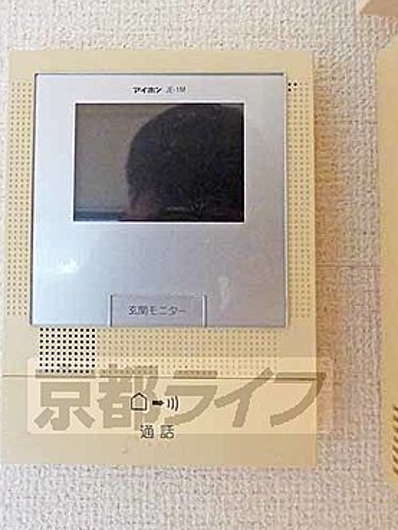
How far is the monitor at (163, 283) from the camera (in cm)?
23.9
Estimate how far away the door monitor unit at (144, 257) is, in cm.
23.9
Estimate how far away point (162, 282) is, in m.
0.224
